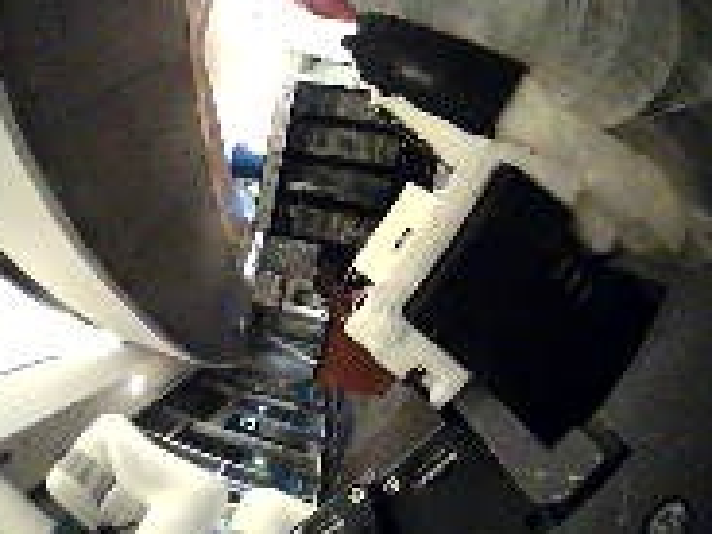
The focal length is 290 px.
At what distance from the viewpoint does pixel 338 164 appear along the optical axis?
138.69 inches

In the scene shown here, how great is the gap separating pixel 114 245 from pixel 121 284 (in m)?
0.33

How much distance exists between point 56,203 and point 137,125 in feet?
2.71

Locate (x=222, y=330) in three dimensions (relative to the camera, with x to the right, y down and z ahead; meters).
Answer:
(-1.978, 0.948, 4.042)

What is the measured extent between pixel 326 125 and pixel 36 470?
18.555 ft

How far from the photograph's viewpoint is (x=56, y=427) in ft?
6.74

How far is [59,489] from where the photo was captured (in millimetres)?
198

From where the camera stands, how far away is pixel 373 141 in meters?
3.50

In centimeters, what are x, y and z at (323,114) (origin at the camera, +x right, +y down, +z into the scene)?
(-32.0, -184.8, 338.7)

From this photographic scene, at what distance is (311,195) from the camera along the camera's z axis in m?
3.58

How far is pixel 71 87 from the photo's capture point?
931mm

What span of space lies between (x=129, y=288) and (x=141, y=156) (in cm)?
101.0

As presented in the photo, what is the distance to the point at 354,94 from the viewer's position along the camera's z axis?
335.6cm

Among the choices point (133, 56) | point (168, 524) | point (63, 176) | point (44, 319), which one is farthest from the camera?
point (44, 319)

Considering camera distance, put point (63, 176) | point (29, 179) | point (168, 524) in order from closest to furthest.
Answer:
point (168, 524) < point (29, 179) < point (63, 176)

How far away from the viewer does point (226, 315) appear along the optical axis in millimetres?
4075

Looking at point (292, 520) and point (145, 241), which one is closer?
point (292, 520)

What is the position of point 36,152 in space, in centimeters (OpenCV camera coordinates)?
(-145.1, -63.1, 83.1)

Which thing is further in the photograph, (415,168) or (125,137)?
(415,168)

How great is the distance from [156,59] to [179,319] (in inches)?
95.95

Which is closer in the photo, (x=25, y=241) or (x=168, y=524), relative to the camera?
(x=168, y=524)

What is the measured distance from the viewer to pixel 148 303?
2.12 meters

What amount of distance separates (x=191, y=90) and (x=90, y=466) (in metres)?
2.77
